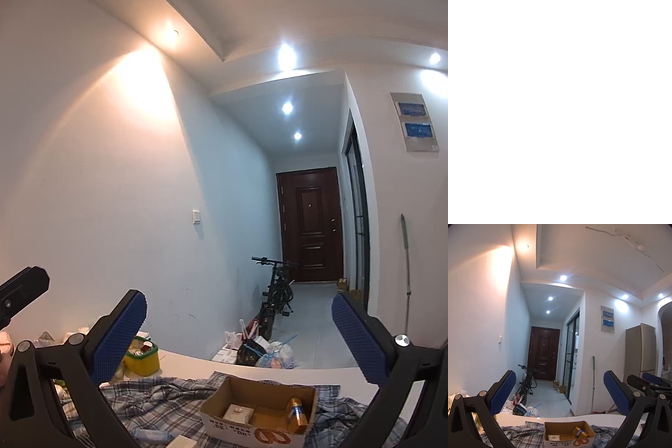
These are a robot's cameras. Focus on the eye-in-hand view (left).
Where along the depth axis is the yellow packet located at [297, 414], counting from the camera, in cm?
29
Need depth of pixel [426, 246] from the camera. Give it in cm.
105
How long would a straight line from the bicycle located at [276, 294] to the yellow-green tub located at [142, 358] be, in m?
2.04
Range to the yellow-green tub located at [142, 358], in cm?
53
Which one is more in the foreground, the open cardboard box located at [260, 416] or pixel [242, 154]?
open cardboard box located at [260, 416]
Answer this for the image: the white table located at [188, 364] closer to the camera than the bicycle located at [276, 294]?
yes
